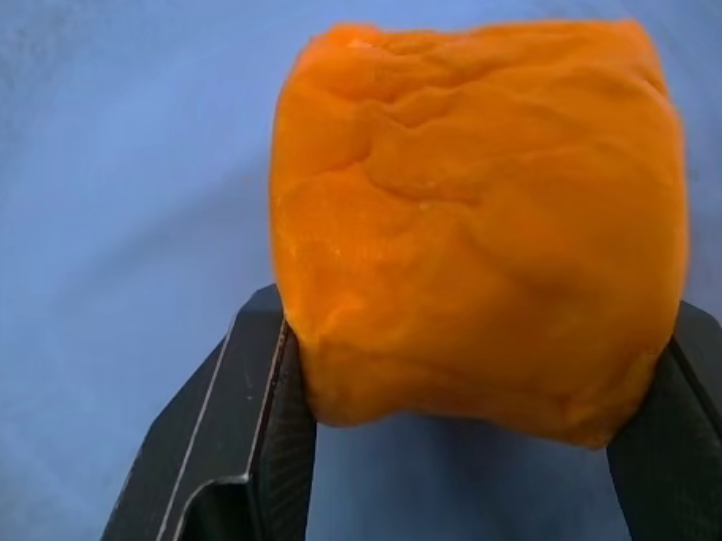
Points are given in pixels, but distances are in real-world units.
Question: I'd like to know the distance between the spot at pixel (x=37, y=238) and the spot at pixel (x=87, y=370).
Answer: 0.035 meters

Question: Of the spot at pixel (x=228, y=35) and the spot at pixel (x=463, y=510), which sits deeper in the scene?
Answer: the spot at pixel (x=228, y=35)

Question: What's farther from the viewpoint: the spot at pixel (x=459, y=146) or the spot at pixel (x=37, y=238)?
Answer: the spot at pixel (x=37, y=238)

